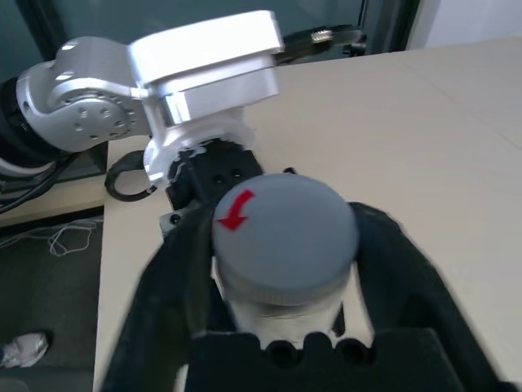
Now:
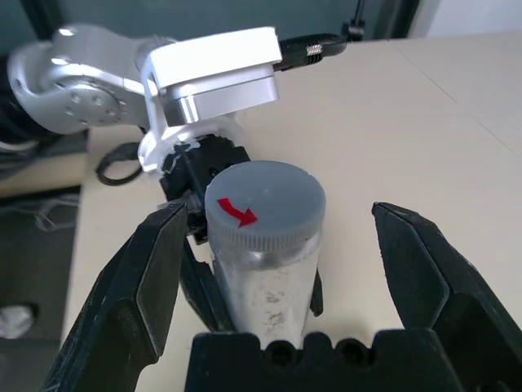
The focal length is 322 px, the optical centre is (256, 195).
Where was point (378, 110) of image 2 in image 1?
[388, 119]
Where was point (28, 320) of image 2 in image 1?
[43, 348]
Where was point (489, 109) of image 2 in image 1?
[499, 112]
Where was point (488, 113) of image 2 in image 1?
[498, 117]
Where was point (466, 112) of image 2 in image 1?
[476, 116]
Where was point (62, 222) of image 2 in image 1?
[73, 246]
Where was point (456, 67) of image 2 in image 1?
[460, 73]
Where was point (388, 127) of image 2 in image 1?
[400, 135]
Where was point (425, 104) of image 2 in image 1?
[434, 111]
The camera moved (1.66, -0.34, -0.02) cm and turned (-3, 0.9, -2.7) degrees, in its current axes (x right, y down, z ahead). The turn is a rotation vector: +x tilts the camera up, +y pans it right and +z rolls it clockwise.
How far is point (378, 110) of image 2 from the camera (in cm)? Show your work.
In image 1: (388, 119)
Lens distortion: small
Without the rotation = (388, 119) rotated by (3, -0.9, 2.7) degrees = (388, 108)
Disparity in x = 388 - 378 = 10 px
Pixels from centre = 388 - 256 = 132 px
Depth = (focal length · move right - pixels from centre · move ahead) / disparity = (322 · 1.66 - 132 · (-0.02)) / 10 = (534.52 - (-2.64)) / 10 = 537.16 / 10 = 53.7 cm
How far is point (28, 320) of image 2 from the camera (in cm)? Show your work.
In image 1: (43, 348)
Lens distortion: small
Without the rotation = (43, 348) rotated by (3, -0.9, 2.7) degrees = (34, 319)
Disparity in x = 34 - 28 = 6 px, too small to triangulate
Depth ≈ 91.6 cm
